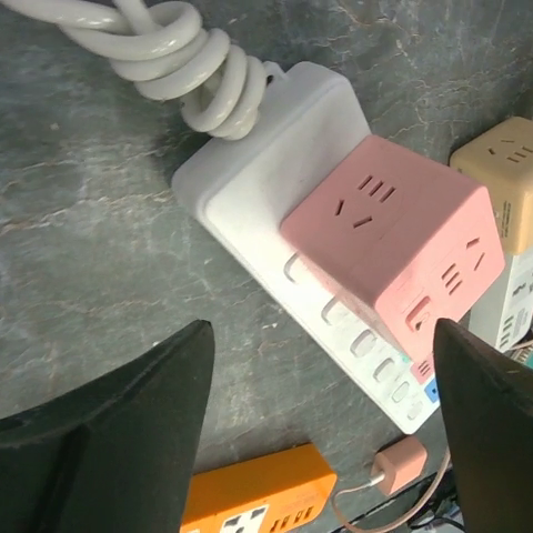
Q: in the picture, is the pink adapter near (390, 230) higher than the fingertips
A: yes
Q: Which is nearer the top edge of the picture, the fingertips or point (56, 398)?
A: the fingertips
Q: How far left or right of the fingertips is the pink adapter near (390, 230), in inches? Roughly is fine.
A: right: 1 inch
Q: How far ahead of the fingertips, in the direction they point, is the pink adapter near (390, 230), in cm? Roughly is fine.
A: 4 centimetres
